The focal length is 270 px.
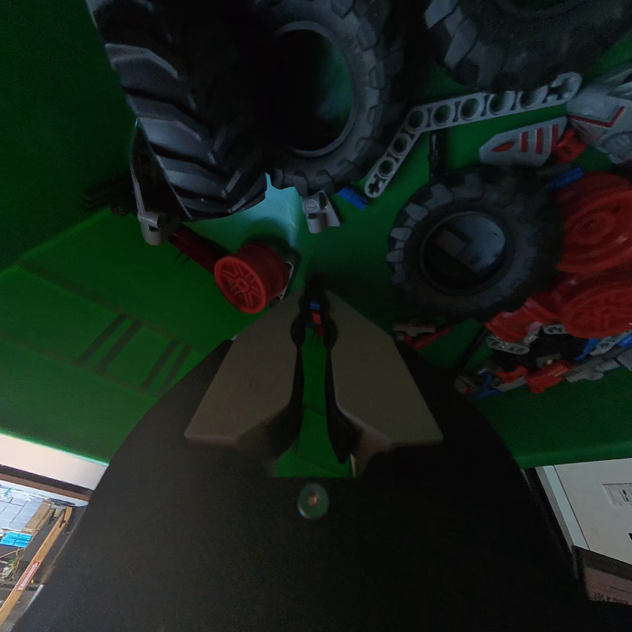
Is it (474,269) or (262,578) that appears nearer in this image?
(262,578)

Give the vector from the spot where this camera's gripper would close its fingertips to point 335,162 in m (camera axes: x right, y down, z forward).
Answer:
(0.007, -0.034, -0.068)

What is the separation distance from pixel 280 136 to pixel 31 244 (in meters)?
0.107

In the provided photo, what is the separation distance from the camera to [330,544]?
0.146 feet

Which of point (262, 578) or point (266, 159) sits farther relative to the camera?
point (266, 159)

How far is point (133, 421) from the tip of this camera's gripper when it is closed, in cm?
10.3

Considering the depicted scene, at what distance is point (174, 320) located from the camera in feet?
0.420

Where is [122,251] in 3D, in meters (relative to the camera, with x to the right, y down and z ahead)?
(-0.093, -0.031, 0.128)

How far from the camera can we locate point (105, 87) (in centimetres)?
9.0

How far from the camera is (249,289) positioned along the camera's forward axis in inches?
5.20

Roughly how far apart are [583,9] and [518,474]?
0.102 metres

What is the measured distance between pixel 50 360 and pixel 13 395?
1.4 cm

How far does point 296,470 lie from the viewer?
0.137 metres

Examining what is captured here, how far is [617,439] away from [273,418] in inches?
7.50

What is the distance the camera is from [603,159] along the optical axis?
9.2 centimetres

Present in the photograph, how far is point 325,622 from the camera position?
0.123 feet

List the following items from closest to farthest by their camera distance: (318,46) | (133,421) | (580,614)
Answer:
(580,614)
(318,46)
(133,421)

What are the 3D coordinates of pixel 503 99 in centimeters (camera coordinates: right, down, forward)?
(5.7, -6.6, 8.1)

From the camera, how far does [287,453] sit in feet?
0.452

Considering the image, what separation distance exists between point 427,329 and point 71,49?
17.5 cm

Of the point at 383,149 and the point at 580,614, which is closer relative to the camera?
the point at 580,614

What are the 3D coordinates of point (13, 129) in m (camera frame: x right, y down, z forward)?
(-0.084, -0.052, 0.073)

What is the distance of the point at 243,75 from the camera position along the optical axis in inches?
2.65

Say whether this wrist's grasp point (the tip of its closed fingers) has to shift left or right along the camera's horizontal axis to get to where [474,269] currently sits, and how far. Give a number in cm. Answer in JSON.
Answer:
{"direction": "right", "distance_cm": 6.8}

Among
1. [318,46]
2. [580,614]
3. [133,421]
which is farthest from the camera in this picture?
[133,421]

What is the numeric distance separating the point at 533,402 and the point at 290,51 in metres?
0.228

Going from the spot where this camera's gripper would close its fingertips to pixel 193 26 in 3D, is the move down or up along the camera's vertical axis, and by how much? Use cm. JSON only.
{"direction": "up", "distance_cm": 4.5}
